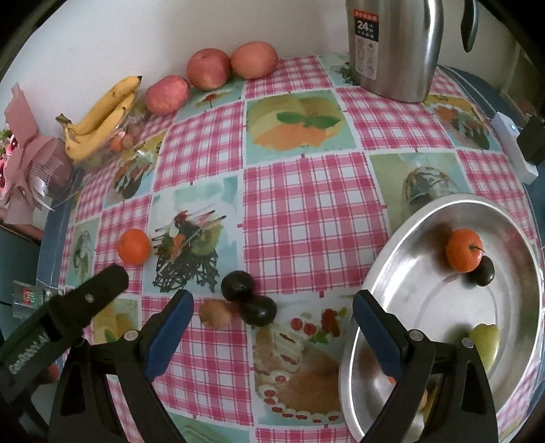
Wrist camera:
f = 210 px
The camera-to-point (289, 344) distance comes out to 14.4cm.
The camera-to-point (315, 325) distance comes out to 14.4cm.
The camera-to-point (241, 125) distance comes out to 22.2cm.
